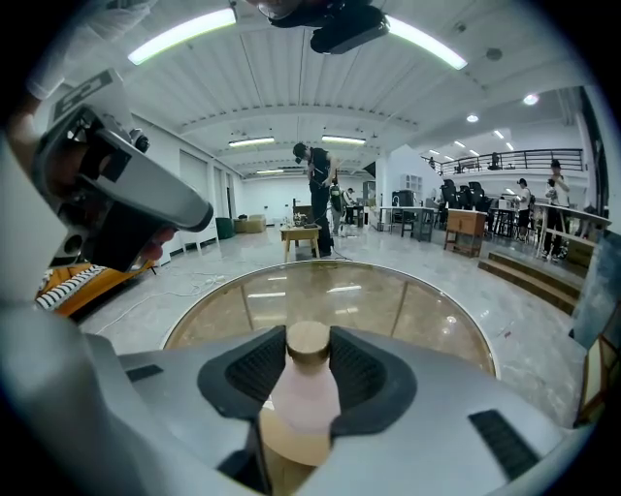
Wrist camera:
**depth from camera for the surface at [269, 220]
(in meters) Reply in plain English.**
The surface at [269, 220] sits 5.058 meters from the camera.

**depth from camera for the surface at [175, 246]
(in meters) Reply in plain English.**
The surface at [175, 246] sits 2.399 meters from the camera.

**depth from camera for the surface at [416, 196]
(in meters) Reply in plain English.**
The surface at [416, 196] sits 4.120 meters from the camera.

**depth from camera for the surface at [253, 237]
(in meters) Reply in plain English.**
The surface at [253, 237] sits 3.975 meters from the camera.

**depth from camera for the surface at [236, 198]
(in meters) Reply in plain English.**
The surface at [236, 198] sits 4.803 meters from the camera.

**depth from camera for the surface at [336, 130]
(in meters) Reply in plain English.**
The surface at [336, 130] sits 3.096 meters from the camera.

